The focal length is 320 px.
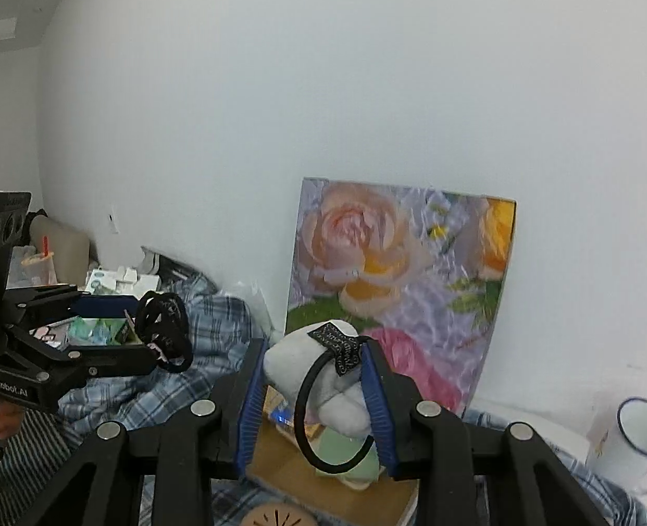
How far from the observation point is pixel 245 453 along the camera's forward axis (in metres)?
0.07

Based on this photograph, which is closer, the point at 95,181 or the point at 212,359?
the point at 212,359

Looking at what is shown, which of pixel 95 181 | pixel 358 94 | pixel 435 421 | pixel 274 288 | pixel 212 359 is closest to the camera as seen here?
pixel 435 421

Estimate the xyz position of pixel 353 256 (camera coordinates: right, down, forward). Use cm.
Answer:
(4.0, -0.9, 42.5)

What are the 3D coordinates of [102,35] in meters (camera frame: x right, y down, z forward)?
(-0.830, -0.876, 0.764)

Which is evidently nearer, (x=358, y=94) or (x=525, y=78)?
(x=525, y=78)

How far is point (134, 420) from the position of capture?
0.35 m

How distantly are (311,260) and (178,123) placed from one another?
1.499 feet

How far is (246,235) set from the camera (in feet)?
1.90

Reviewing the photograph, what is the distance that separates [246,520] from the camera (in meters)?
0.23

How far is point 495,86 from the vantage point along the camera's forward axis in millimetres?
297

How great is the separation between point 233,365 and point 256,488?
0.21 m

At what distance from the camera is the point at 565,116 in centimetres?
26.1

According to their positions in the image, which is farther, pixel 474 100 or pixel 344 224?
pixel 344 224

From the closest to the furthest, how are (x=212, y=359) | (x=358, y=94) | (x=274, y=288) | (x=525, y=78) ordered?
(x=525, y=78) → (x=358, y=94) → (x=212, y=359) → (x=274, y=288)

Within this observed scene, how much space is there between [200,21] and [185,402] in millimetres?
726

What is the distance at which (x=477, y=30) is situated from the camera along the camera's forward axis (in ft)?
0.92

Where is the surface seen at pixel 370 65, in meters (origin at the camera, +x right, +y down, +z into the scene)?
(0.065, -0.266, 0.371)

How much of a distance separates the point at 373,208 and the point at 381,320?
5.70 inches

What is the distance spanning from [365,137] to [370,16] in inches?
7.22

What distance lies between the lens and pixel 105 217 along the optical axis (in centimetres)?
98.3

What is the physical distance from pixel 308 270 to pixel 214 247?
27.2 cm

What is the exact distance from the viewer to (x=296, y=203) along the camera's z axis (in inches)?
19.63
